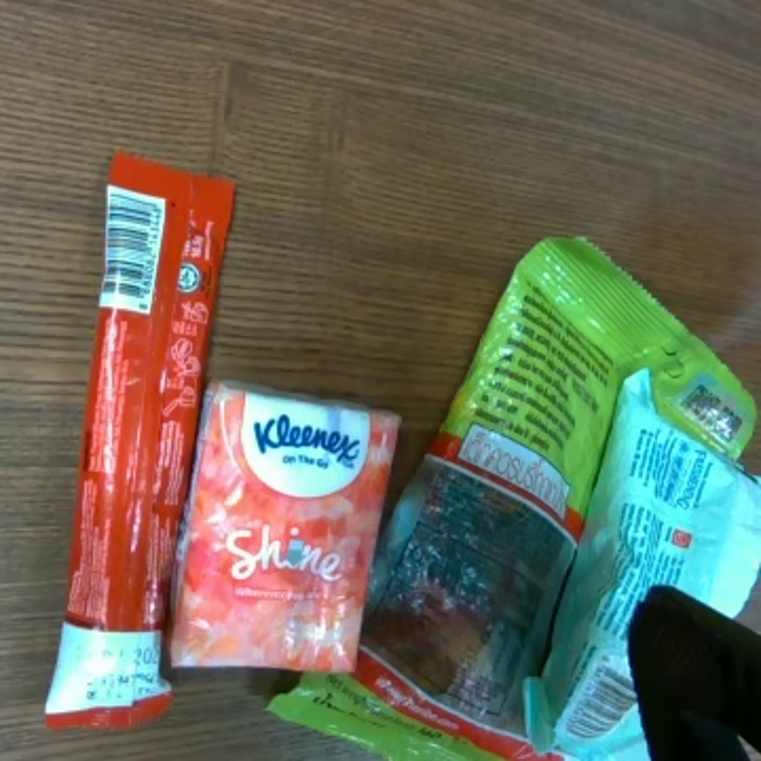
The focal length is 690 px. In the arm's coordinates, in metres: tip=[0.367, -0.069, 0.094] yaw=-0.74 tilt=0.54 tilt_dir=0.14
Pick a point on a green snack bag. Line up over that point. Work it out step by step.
Green snack bag: pixel (483, 535)
Spot straight below the gripper: (163, 490)
Error right in the image ~ 0.093 m
Error up in the image ~ -0.018 m
Image right, in the arm's axes = (cos(yaw), sin(yaw)) = (cos(-0.74), sin(-0.74)) = (0.738, -0.674)
Image up, in the arm's axes = (-sin(yaw), cos(yaw)) = (0.674, 0.738)
Move = error right * image right + error up * image up = 0.093 * (0.738, -0.674) + (-0.018) * (0.674, 0.738) = (0.057, -0.076) m
Target = tip + move = (0.367, -0.069) + (0.057, -0.076) = (0.424, -0.145) m
Distance to move = sqrt(0.057**2 + (-0.076)**2) = 0.095 m
Lined up before moving (within 0.02 m)? 0.095 >= 0.02, so no
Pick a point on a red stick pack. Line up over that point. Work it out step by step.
Red stick pack: pixel (168, 223)
Spot straight below the gripper: (163, 490)
Error right in the image ~ 0.002 m
Error up in the image ~ 0.072 m
Image right, in the arm's axes = (cos(yaw), sin(yaw)) = (cos(-0.74), sin(-0.74)) = (0.738, -0.674)
Image up, in the arm's axes = (-sin(yaw), cos(yaw)) = (0.674, 0.738)
Move = error right * image right + error up * image up = 0.002 * (0.738, -0.674) + 0.072 * (0.674, 0.738) = (0.050, 0.052) m
Target = tip + move = (0.367, -0.069) + (0.050, 0.052) = (0.417, -0.017) m
Distance to move = sqrt(0.050**2 + 0.052**2) = 0.072 m
Lined up before moving (within 0.02 m)? 0.072 >= 0.02, so no
